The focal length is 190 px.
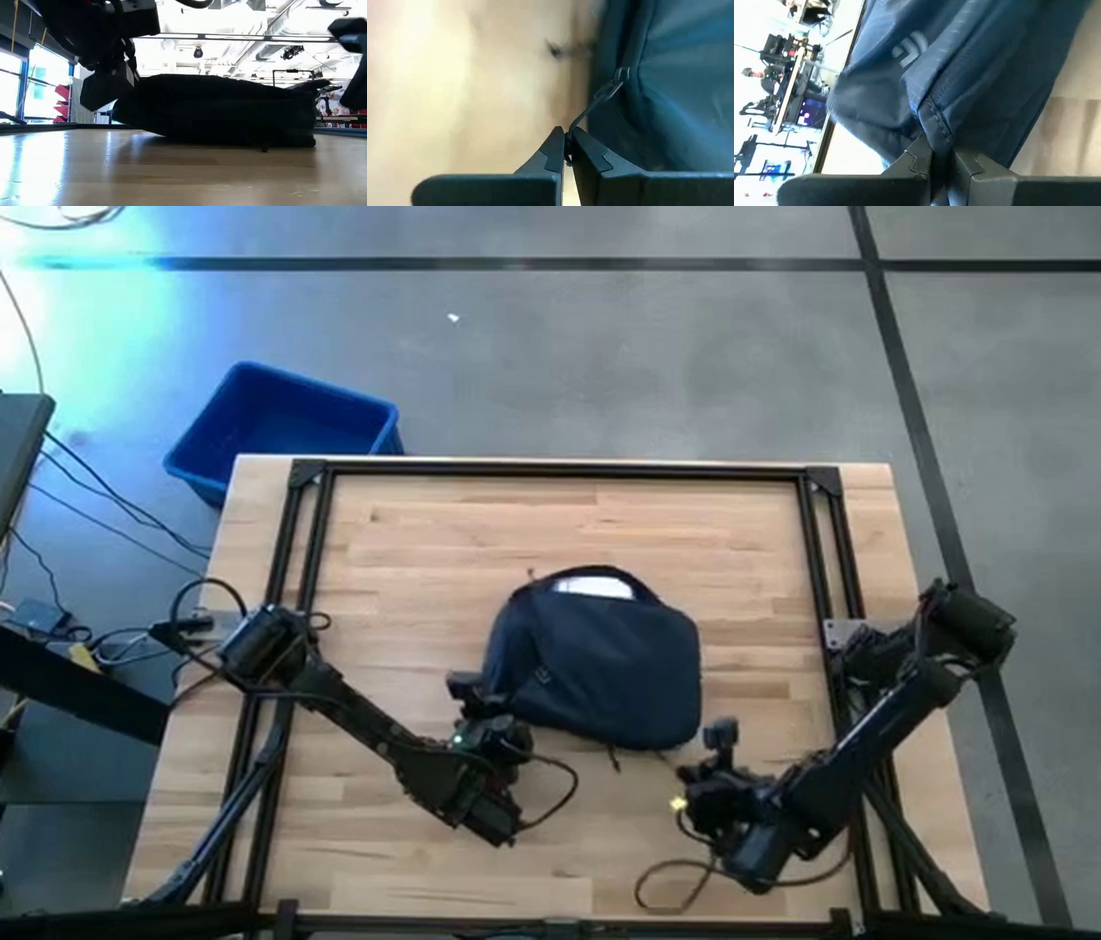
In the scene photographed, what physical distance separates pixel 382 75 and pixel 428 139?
5.0 cm

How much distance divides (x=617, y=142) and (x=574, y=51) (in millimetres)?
101

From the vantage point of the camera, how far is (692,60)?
17.6 centimetres

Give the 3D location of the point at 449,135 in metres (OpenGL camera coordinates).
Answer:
(-0.068, -0.022, -0.126)

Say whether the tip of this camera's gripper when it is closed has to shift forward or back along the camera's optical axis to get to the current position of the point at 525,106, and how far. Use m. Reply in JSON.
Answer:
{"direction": "forward", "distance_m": 0.046}

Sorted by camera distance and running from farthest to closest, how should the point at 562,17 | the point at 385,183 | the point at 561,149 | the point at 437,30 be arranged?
the point at 562,17, the point at 437,30, the point at 385,183, the point at 561,149

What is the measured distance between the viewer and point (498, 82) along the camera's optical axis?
0.490 feet

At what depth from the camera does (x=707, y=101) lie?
0.175 meters

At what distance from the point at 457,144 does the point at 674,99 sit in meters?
0.189

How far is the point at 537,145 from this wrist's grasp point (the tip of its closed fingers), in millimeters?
51

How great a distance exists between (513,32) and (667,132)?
16.1 centimetres

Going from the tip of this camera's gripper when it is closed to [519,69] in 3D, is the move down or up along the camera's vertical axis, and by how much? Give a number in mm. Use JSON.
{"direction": "up", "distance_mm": 48}

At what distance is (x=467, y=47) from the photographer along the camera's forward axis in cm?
14.4

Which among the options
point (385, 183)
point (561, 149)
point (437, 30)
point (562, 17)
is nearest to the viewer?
point (561, 149)

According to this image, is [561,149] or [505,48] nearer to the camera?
[561,149]

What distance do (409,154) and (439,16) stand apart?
0.330 ft

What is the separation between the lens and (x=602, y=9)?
9.01 inches

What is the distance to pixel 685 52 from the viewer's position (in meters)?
0.175

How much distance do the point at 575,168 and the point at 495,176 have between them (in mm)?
59

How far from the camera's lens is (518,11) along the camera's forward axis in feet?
0.566

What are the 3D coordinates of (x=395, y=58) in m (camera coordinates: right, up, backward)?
(-0.102, 0.030, -0.122)

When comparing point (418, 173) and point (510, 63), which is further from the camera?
point (510, 63)

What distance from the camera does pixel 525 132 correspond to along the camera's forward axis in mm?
151

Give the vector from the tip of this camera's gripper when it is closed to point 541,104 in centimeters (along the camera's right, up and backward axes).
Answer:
(-1.8, 1.8, -5.3)

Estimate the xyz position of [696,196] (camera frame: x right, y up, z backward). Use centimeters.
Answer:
(2.8, -1.8, -3.5)

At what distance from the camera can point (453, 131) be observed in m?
0.128

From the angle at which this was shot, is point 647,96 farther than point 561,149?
Yes
